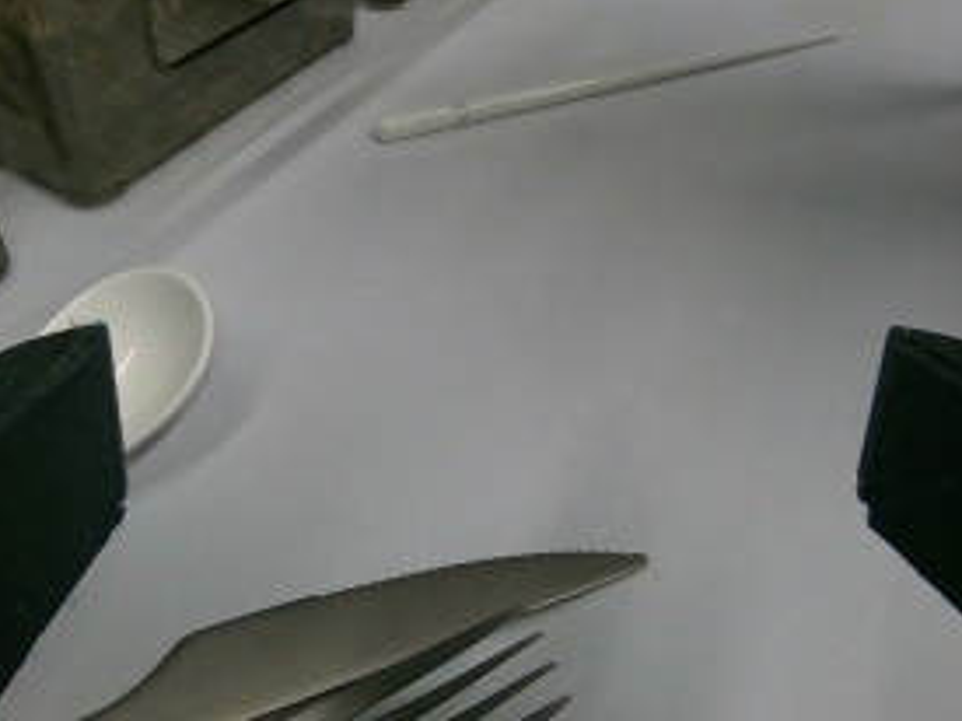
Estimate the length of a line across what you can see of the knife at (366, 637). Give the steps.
Real span ~ 1.6 cm
Edge pixels: (352, 588), (376, 668)
Apparent span = sqrt((376 - 352)**2 + (668 - 588)**2) = 84 px
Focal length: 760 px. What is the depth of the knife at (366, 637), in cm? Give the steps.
Distance from the camera = focal length * real span / apparent span = 760 * 1.6 / 84 = 14.5 cm
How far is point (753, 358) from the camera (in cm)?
21.4
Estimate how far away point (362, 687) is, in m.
0.14
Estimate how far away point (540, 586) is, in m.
0.16
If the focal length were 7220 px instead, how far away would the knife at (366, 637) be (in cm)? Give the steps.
Distance from the camera = focal length * real span / apparent span = 7220 * 1.6 / 84 = 137.5 cm
